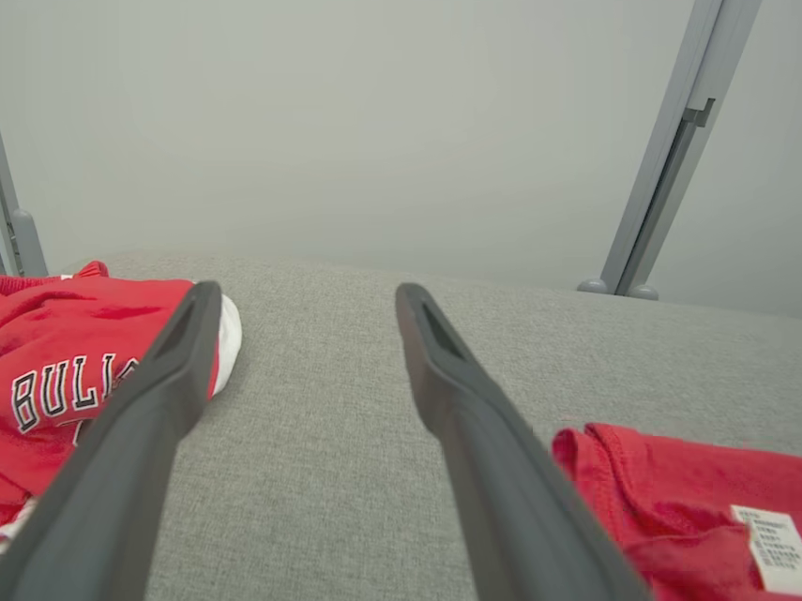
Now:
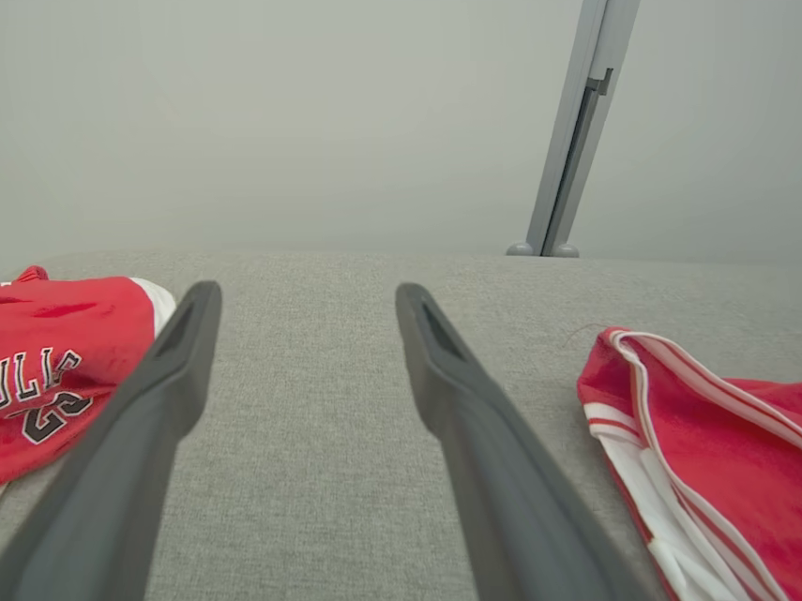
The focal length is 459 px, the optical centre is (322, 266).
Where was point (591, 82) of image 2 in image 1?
[688, 112]
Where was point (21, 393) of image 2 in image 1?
[77, 401]
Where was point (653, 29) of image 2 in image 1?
[763, 59]
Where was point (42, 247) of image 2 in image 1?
[100, 240]
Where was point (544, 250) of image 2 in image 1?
[619, 289]
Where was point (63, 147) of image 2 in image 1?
[129, 144]
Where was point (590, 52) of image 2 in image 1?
[690, 79]
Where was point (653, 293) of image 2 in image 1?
[769, 351]
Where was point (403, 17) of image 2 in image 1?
[488, 31]
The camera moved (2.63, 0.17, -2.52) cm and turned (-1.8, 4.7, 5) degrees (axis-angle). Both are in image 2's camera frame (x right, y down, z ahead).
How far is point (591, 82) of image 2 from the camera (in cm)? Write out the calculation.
Match in image 1: (688, 112)
Lens distortion: too large to triangulate
Depth by eye ≈ 61.5 cm
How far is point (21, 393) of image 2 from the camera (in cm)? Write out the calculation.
Match in image 1: (77, 401)
Lens distortion: small
Corrected for the turn = (77, 401) rotated by (1.8, -4.7, -5) degrees = (42, 415)
Disparity in y = 415 − 393 = 22 px
Pixels from centre = 415 − 266 = 149 px
Depth = (focal length × move down − pixels from centre × move ahead) ÷ disparity = (459 × 0.17 − 149 × (-2.52)) ÷ 22 = (78.03 − (-375.48)) ÷ 22 = 453.51 ÷ 22 = 20.6 cm
